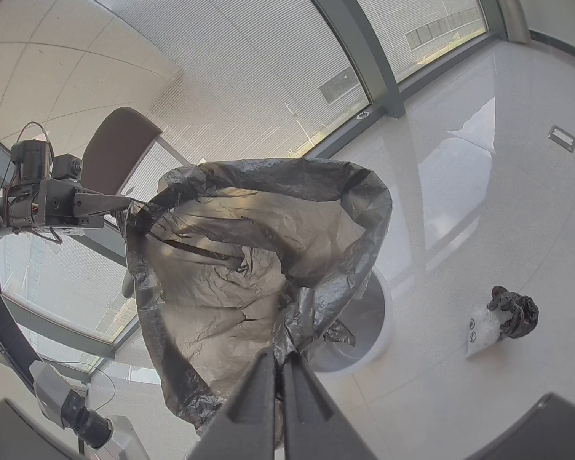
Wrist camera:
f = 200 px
Camera-to-pixel (429,103) range? [cm] No need to be exact. Return JSON.
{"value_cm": 74}
Camera-to-pixel (397,92) range? [cm] No need to be exact. Return JSON.
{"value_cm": 73}
Camera-to-pixel (366,401) range? [cm] No need to be exact. Return JSON.
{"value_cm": 35}
Camera-to-pixel (435,278) range? [cm] No need to be exact. Return JSON.
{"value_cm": 43}
